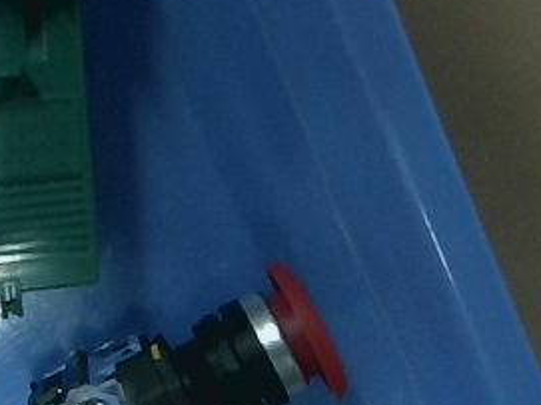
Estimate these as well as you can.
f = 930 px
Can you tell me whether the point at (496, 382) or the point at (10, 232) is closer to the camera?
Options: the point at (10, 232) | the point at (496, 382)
the point at (10, 232)
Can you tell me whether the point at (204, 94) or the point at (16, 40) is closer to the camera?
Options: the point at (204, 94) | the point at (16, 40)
the point at (16, 40)
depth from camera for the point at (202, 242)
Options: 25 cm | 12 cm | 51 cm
25 cm
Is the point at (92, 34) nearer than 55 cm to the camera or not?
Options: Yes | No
Yes
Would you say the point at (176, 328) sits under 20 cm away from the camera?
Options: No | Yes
No
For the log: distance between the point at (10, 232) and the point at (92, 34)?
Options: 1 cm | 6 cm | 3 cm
6 cm
